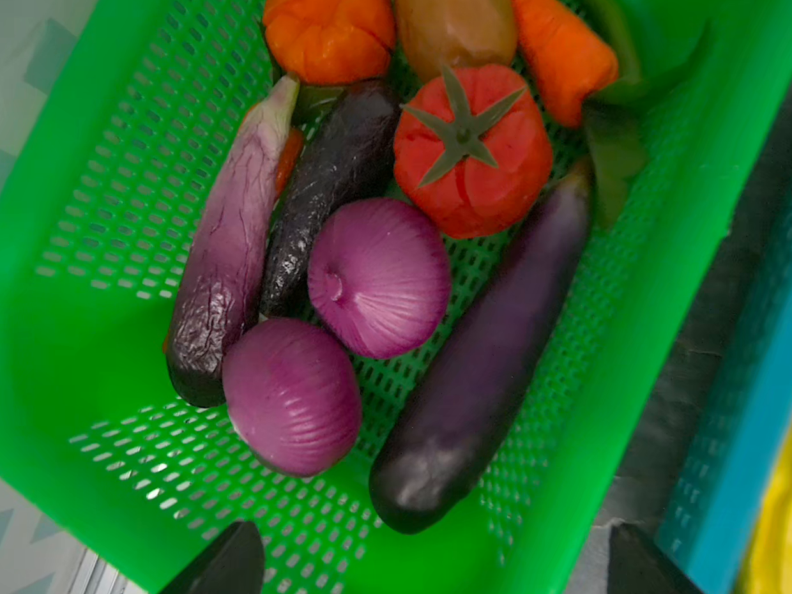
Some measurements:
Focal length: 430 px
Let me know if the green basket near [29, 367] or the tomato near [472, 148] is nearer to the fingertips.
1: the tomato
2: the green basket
1

